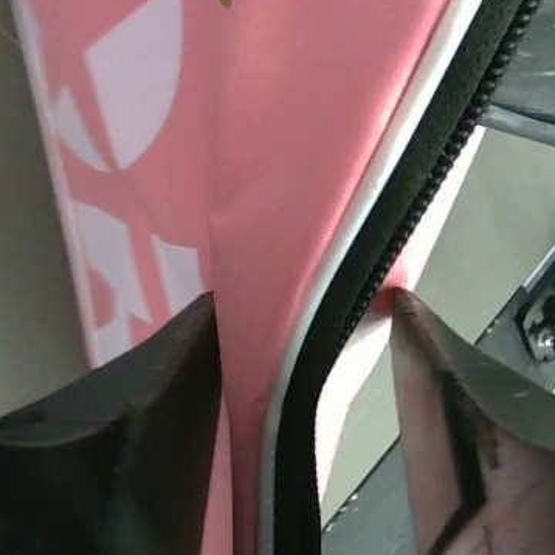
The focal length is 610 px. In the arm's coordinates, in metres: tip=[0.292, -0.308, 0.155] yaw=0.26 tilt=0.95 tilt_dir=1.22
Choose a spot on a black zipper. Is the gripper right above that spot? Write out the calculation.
Black zipper: at (451, 120)
Going straight down, the gripper lands at: (108, 238)
Gap right in the image ≈ -0.008 m, after correcting for the viewing angle (in raw pixels, the point is right of the landing spot)
Gap up in the image ≈ 0.044 m
Image right, in the arm's axes = (cos(yaw), sin(yaw)) = (cos(0.26), sin(0.26)) = (0.966, 0.257)
Image up, in the arm's axes = (-sin(yaw), cos(yaw)) = (-0.257, 0.966)
Move = gap right × image right + gap up × image up = -0.008 × (0.966, 0.257) + 0.044 × (-0.257, 0.966) = (-0.019, 0.040) m
Goal = tip + move = (0.292, -0.308) + (-0.019, 0.040) = (0.273, -0.268) m
Distance to move = √((-0.019)² + 0.040²) = 0.044 m
Lined up (within 0.02 m)? 0.044 ≥ 0.02, so no
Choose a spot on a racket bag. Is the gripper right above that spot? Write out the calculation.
Racket bag: at (312, 58)
Going straight down, the gripper lands at: (108, 238)
Gap right in the image ≈ -0.019 m, after correcting for the viewing angle (in raw pixels, the point is right of the landing spot)
Gap up in the image ≈ 0.056 m
Image right, in the arm's axes = (cos(yaw), sin(yaw)) = (cos(0.26), sin(0.26)) = (0.966, 0.257)
Image up, in the arm's axes = (-sin(yaw), cos(yaw)) = (-0.257, 0.966)
Move = gap right × image right + gap up × image up = -0.019 × (0.966, 0.257) + 0.056 × (-0.257, 0.966) = (-0.033, 0.049) m
Goal = tip + move = (0.292, -0.308) + (-0.033, 0.049) = (0.259, -0.259) m
Distance to move = √((-0.033)² + 0.049²) = 0.059 m
Lined up (within 0.02 m)? 0.059 ≥ 0.02, so no
